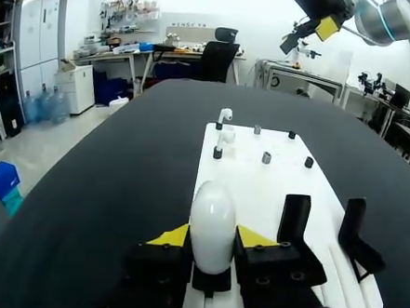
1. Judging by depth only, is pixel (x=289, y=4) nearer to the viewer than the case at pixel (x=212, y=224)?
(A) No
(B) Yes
(A) No
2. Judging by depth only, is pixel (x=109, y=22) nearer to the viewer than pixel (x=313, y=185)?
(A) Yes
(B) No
(B) No
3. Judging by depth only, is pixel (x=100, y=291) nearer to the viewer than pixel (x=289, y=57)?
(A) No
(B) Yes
(B) Yes
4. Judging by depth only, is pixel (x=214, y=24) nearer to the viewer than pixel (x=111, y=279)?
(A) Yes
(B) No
(B) No
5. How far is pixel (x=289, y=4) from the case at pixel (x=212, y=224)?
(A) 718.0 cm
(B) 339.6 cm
(B) 339.6 cm
